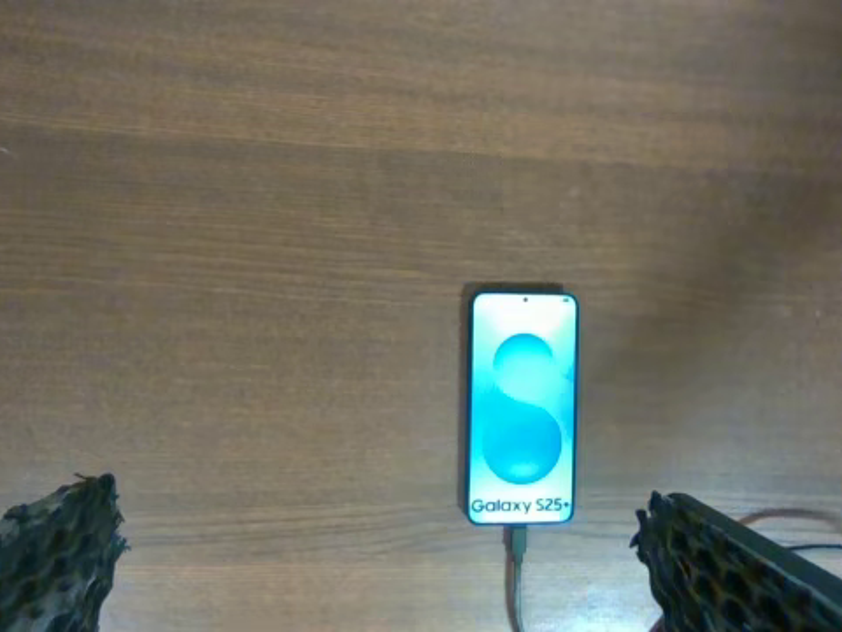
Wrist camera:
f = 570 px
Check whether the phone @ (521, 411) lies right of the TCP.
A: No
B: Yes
B
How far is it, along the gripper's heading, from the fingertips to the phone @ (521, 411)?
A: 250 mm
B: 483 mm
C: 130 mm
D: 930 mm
A
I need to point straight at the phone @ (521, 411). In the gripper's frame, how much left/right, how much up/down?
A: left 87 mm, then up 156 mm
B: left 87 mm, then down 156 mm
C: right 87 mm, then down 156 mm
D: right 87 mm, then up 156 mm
C
